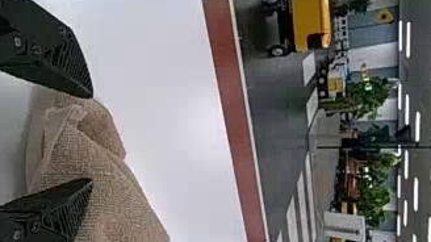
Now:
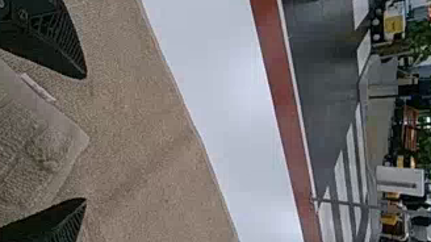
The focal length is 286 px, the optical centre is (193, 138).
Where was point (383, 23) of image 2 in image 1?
[327, 82]
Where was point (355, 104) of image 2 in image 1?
[305, 153]
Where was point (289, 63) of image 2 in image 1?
[247, 112]
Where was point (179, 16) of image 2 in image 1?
[150, 80]
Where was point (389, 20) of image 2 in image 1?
[332, 80]
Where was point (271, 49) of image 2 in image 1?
[230, 98]
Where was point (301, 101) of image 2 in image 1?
[257, 148]
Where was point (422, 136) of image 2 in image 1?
[362, 184]
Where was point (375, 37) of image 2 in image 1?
[321, 94]
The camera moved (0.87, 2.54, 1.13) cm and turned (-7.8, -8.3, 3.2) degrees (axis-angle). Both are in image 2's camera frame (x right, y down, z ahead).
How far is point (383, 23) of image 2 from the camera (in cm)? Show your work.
Match in image 1: (327, 82)
Lens distortion: small
Without the rotation = (327, 82) rotated by (7.8, 8.3, -3.2) degrees = (384, 24)
Shift in x = 384 − 383 = 1 px, too small to triangulate
Estimated depth ≈ 694.8 cm
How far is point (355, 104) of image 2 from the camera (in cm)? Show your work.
Match in image 1: (305, 153)
Lens distortion: small
Without the rotation = (305, 153) rotated by (7.8, 8.3, -3.2) degrees = (356, 106)
Shift in y = 106 − 104 = 2 px, too small to triangulate
Estimated depth ≈ 547.5 cm
